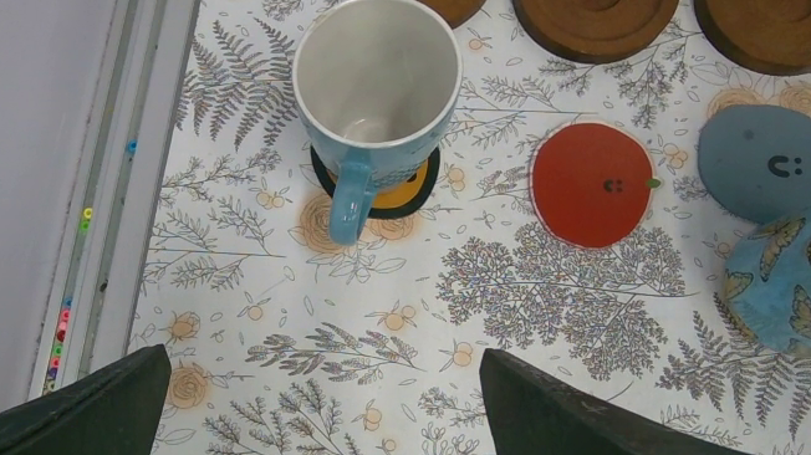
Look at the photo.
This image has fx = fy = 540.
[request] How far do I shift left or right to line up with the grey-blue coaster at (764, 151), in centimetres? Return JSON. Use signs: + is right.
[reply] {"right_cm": 28.6}
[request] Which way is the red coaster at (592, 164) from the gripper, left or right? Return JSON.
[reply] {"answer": "right"}
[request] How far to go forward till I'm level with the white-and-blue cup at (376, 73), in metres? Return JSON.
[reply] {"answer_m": 0.227}
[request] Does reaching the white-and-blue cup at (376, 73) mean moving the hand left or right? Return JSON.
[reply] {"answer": "right"}
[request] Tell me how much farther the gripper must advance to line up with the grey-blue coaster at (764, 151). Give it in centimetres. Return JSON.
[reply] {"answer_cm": 21.3}
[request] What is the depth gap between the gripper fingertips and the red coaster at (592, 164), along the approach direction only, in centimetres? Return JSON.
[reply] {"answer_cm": 21.0}
